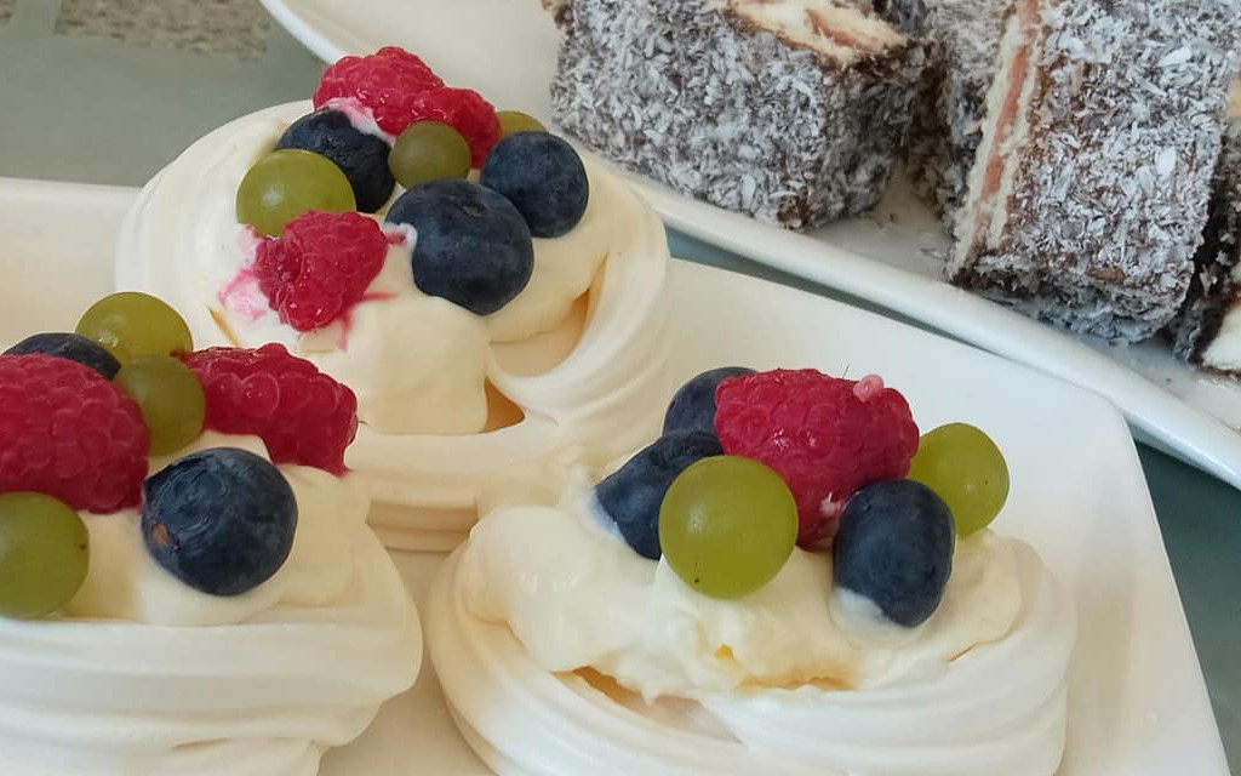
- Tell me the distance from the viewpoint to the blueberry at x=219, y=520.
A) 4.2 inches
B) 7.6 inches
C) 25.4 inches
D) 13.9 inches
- B)
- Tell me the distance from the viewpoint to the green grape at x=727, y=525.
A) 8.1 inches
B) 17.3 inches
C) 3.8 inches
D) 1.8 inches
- A)
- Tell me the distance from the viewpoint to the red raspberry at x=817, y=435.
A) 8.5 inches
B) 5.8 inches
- A)
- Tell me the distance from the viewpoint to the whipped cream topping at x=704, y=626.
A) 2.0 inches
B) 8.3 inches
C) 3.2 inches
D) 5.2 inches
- B)
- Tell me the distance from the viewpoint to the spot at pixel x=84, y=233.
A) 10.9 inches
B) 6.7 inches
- A)
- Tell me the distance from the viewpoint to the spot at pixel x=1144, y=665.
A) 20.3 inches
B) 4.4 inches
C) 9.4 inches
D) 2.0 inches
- C)
